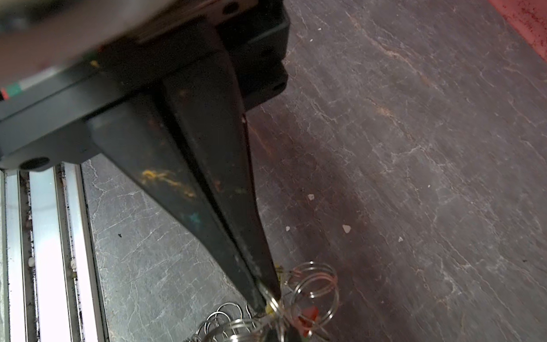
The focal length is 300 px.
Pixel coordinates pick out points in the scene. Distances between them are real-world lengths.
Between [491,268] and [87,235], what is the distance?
16.10 inches

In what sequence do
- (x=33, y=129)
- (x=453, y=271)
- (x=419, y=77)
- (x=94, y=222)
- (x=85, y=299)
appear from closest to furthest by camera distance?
(x=33, y=129) → (x=85, y=299) → (x=94, y=222) → (x=453, y=271) → (x=419, y=77)

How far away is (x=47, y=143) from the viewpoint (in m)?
0.09

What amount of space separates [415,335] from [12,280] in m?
0.35

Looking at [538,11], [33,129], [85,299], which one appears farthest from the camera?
[538,11]

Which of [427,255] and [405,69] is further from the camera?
[405,69]

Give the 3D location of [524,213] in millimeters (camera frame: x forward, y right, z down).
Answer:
(355, 302, 48)

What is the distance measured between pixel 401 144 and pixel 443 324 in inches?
7.61

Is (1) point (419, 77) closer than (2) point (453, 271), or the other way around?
(2) point (453, 271)

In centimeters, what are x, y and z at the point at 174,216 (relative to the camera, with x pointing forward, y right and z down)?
(9.6, -3.2, 1.4)

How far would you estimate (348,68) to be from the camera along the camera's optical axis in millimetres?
421

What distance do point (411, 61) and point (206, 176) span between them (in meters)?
0.45

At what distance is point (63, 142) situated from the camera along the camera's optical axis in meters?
0.10

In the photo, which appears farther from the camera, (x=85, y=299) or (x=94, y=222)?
(x=94, y=222)

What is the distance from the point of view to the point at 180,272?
27.0 centimetres

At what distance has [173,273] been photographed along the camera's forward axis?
10.58 inches

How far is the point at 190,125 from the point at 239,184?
0.075 ft

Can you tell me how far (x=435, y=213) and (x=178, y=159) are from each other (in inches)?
12.89

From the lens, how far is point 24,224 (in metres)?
0.27

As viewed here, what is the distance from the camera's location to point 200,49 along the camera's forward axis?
9.1cm

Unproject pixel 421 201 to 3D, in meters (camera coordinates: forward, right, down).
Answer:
(0.341, 0.170, 0.033)

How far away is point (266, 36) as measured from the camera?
0.11 m

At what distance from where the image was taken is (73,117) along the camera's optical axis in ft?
0.29
